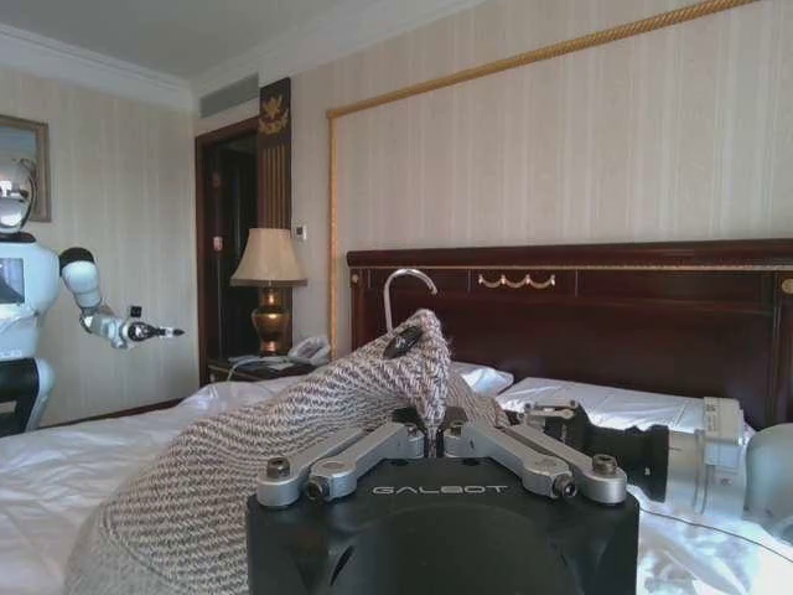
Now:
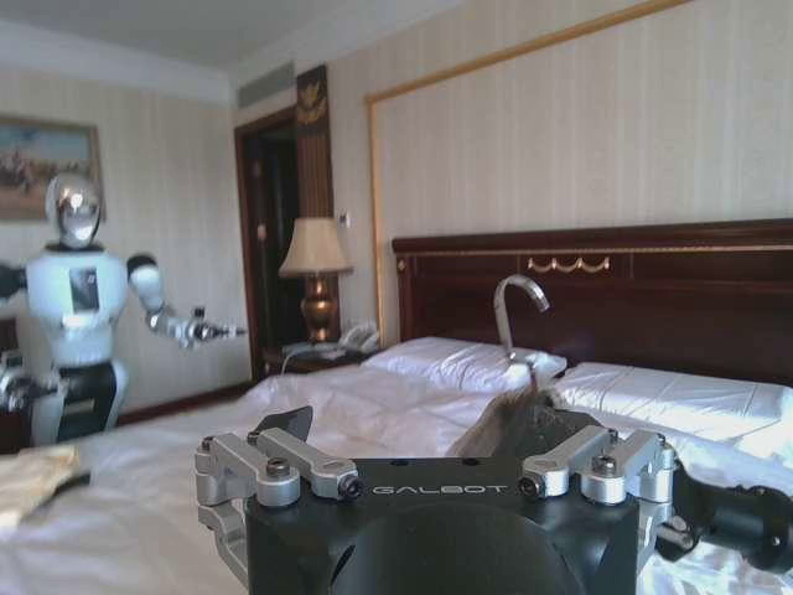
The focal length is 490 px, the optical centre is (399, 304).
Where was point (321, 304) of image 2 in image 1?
[272, 315]
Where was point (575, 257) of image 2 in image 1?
[523, 273]
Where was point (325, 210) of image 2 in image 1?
[282, 221]
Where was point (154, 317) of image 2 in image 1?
[89, 317]
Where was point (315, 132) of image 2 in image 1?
[276, 143]
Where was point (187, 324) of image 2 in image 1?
[122, 323]
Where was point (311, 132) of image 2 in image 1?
[272, 143]
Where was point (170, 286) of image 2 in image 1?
[113, 289]
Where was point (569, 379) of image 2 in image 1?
[511, 392]
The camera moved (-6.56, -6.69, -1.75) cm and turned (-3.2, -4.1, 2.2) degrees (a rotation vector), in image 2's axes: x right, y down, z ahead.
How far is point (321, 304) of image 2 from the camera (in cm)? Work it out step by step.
In image 1: (272, 315)
Lens distortion: small
Without the rotation = (272, 315) rotated by (3.2, 4.1, -2.2) degrees = (309, 292)
Parallax in x = 309 - 321 = -12 px
Pixels from centre = 309 - 399 = -90 px
Depth = (focal length · move right - pixels from centre · move ahead) / parallax = (490 · (-6.56) - (-90) · (-1.75)) / (-12) = (-3214.4 - 157.5) / (-12) = -3371.9 / (-12) = 281.0 cm
